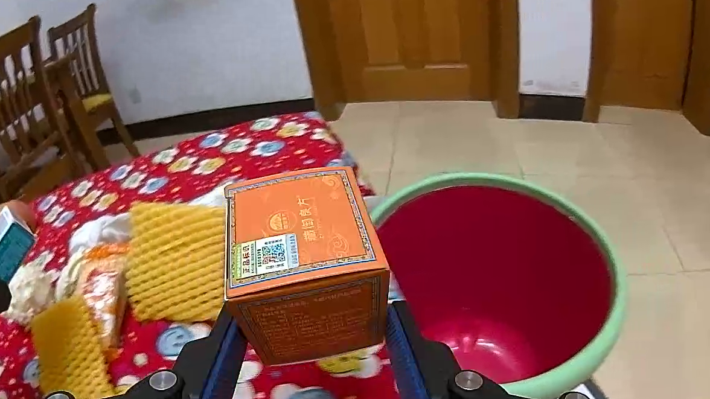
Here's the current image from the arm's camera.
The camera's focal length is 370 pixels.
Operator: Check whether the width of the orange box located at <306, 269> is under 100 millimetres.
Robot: Yes
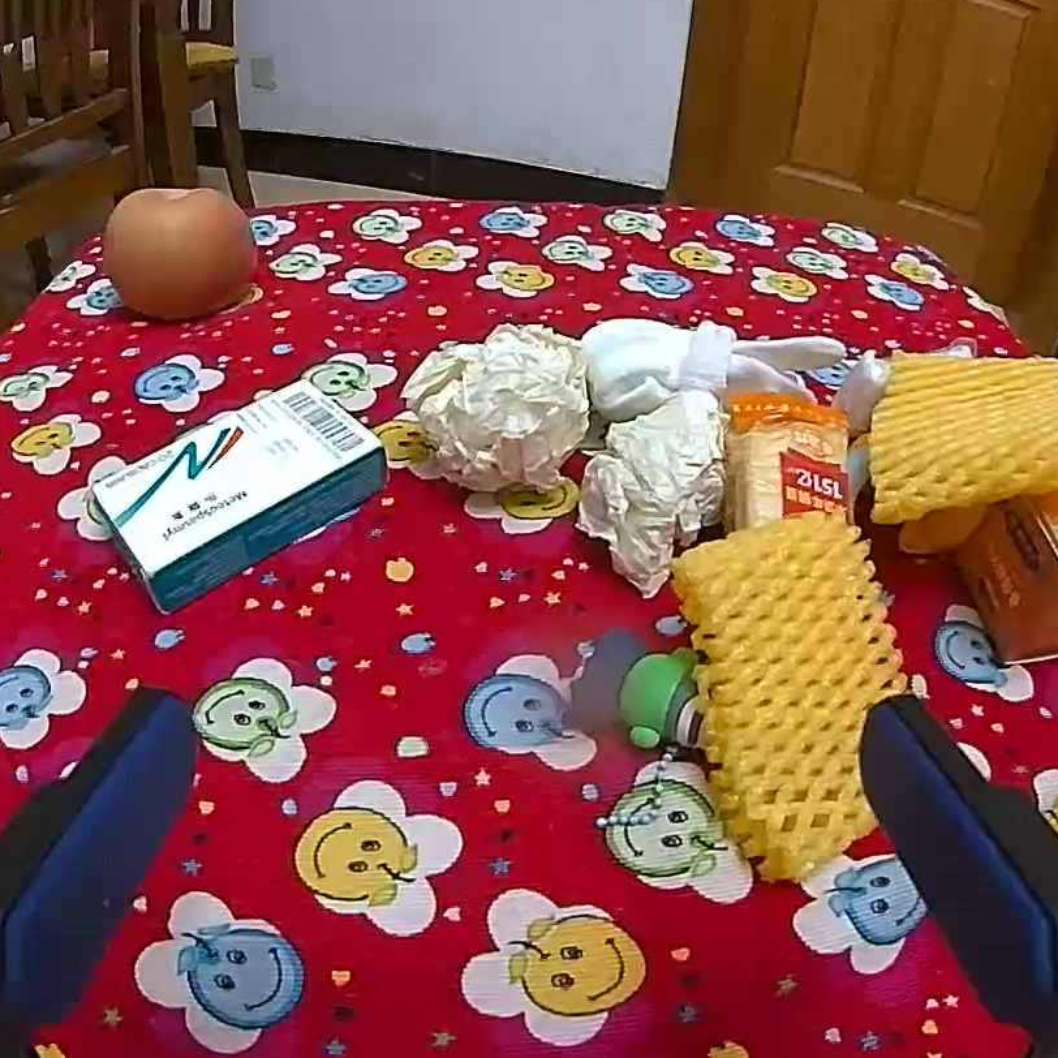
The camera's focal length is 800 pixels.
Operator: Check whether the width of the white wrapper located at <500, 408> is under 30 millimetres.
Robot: No
